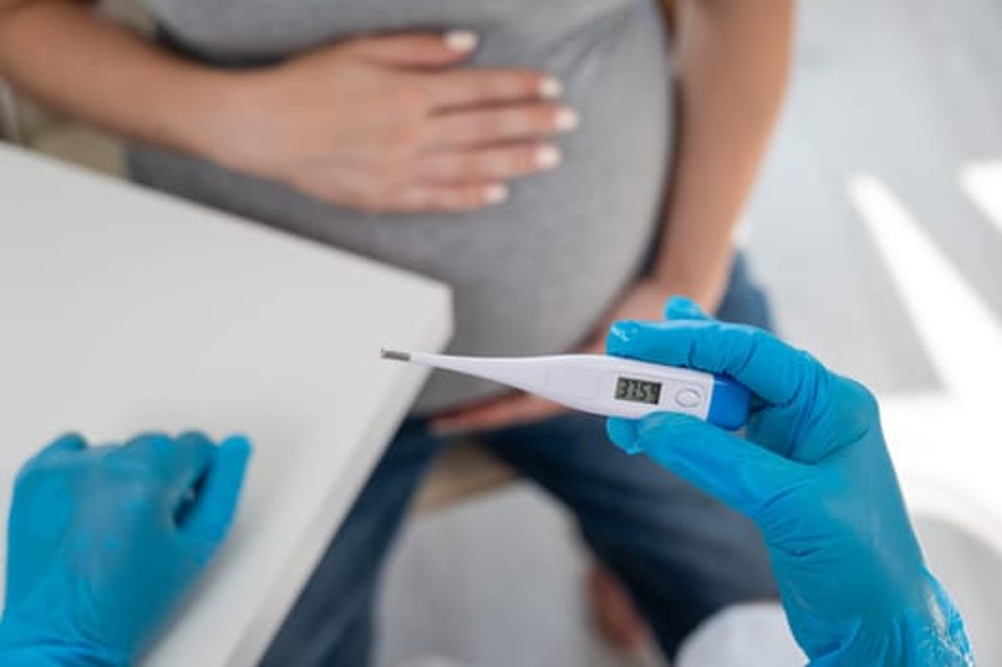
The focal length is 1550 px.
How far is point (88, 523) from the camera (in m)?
0.53
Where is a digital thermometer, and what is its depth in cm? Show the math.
Position in the image: (604, 385)
Endpoints: (383, 355), (749, 401)
Size in the image = sqrt((749 - 383)^2 + (401 - 355)^2) = 369 px
Physical size ≈ 12.0 cm
Depth = focal length * physical size / size in the image = 1550 * 12.0 / 369 = 50.4 cm
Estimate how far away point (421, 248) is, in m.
0.68
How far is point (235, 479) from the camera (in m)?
0.54
